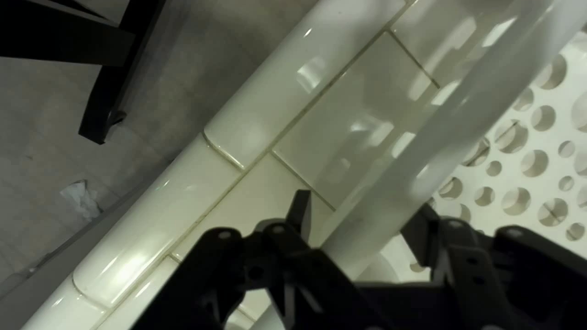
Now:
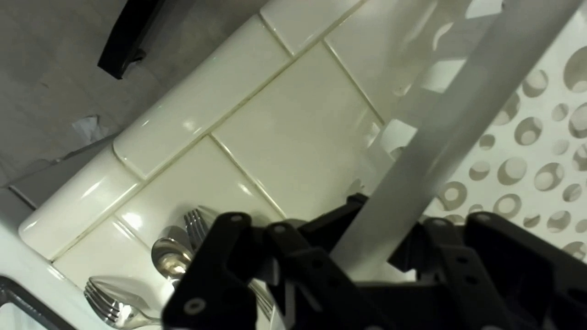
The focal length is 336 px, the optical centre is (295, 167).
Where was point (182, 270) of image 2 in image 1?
out of view
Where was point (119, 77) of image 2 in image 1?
[101, 142]
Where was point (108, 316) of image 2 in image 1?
out of view
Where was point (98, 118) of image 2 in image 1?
[86, 183]
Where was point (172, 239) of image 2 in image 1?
out of view
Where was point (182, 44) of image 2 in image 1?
[161, 100]
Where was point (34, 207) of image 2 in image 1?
out of view
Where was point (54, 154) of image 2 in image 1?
[46, 224]
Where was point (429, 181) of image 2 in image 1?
moved
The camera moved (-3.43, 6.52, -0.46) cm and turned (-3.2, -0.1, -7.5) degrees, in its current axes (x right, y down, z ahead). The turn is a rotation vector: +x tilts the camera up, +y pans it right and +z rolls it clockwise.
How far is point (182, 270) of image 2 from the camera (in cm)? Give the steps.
In image 1: out of view, so can't triangulate
Depth by eye ≈ 28.2 cm
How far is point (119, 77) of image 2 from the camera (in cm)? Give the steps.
In image 1: (101, 142)
Lens distortion: small
Without the rotation = (101, 142) rotated by (3.2, 0.1, 7.5) degrees = (106, 98)
Parallax in y = 98 - 77 = 21 px
Pixels from centre = 98 - 167 = -69 px
Depth = (focal length × move down - pixels from centre × move ahead) / parallax = (336 × 6.52 - (-69) × (-0.46)) / 21 = (2190.72 - 31.74) / 21 = 2158.98 / 21 = 102.8 cm
